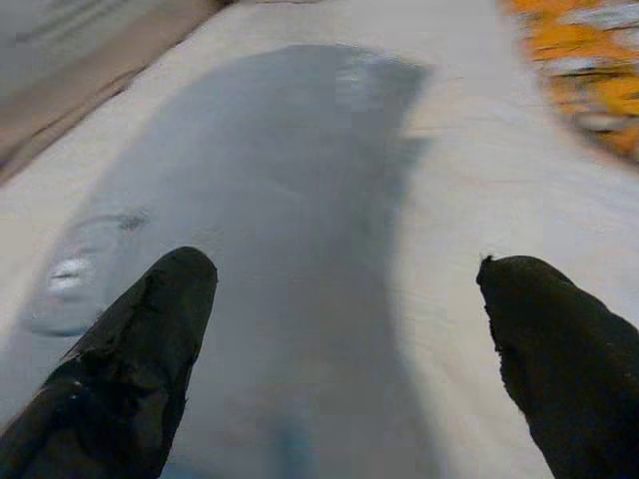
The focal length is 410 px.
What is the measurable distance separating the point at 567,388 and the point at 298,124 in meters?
0.24

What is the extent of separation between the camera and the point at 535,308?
8.2cm

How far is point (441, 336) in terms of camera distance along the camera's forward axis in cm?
29.9

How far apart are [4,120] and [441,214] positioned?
62.0cm

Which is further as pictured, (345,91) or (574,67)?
(574,67)

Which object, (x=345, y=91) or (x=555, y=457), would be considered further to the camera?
(x=345, y=91)

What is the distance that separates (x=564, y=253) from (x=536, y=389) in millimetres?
313

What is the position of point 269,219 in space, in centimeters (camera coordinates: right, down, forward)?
(-2.7, -0.9, 21.9)

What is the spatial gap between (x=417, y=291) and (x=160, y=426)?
285 millimetres

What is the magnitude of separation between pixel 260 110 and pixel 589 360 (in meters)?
0.27

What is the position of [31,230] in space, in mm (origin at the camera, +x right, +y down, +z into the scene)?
(-323, -7, 451)

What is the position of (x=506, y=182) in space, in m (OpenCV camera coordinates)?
(0.193, -0.056, 0.416)

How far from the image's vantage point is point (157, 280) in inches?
3.18

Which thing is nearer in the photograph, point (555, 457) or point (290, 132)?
point (555, 457)

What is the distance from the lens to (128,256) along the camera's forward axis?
21.3 centimetres

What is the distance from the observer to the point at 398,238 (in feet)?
1.23

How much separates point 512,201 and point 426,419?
235 mm

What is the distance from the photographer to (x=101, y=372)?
60 mm

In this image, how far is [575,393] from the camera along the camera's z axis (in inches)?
2.67

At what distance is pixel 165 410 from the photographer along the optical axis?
68 mm

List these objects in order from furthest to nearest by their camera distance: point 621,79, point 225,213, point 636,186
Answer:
point 621,79 → point 636,186 → point 225,213

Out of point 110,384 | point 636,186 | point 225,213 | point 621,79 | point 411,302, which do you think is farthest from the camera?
point 621,79

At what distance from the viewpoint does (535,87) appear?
1.786 feet
